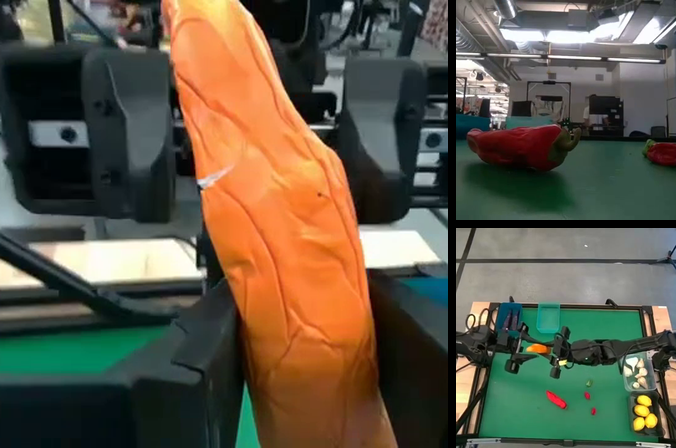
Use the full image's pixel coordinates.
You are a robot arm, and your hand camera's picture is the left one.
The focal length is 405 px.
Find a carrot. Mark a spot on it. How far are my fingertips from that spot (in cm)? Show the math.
Where the fingertips would meet: at (298, 292), depth ≈ 10.9 cm
Carrot: at (285, 250), depth ≈ 8.5 cm
Forward = object depth − fingertip depth = 8.5 − 10.9 = -2.4 cm
Right of the fingertips ≈ -0.5 cm
Down from the fingertips ≈ -1.3 cm
Total distance = √(forward² + right² + down²) = √((-2.4)² + (-0.5)² + (-1.3)²) = 2.8 cm
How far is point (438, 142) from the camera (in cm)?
16.2
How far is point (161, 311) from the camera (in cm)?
55.1
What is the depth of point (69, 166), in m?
0.161
